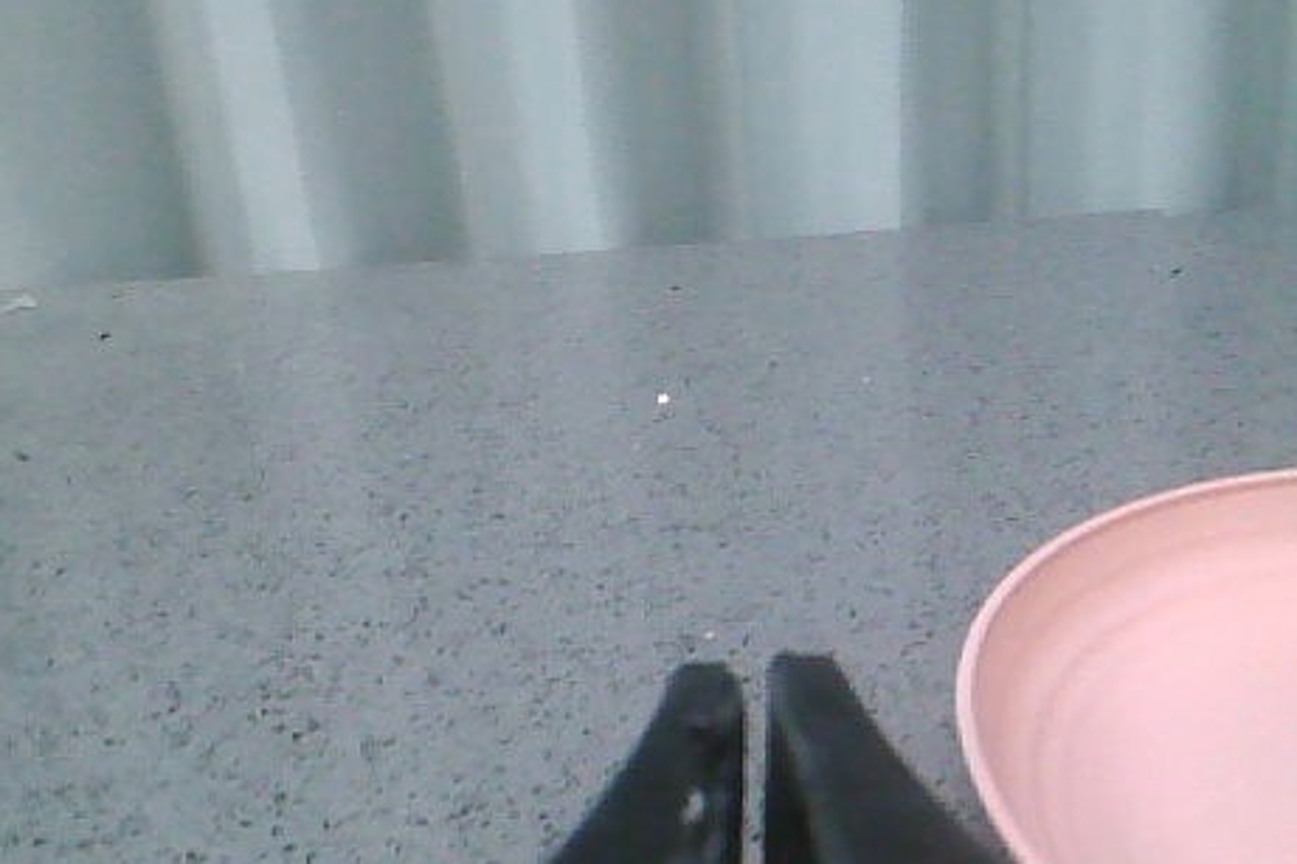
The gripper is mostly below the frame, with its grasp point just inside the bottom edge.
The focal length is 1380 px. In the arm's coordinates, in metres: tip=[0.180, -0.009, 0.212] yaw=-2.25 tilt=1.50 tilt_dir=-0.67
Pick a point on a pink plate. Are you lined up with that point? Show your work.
Pink plate: pixel (1233, 775)
Going straight down, the gripper lands: below the image
Offset right in the image ~ 0.102 m
Offset up in the image ~ 0.139 m
Image right, in the arm's axes = (cos(yaw), sin(yaw)) = (cos(-2.25), sin(-2.25)) = (-0.628, -0.778)
Image up, in the arm's axes = (-sin(yaw), cos(yaw)) = (0.778, -0.628)
Move = offset right * image right + offset up * image up = 0.102 * (-0.628, -0.778) + 0.139 * (0.778, -0.628) = (0.044, -0.167) m
New position = tip + move = (0.180, -0.009) + (0.044, -0.167) = (0.224, -0.176) m
Length of the move = sqrt(0.044**2 + (-0.167)**2) = 0.173 m
Lined up (within 0.02 m)? 0.173 >= 0.02, so no
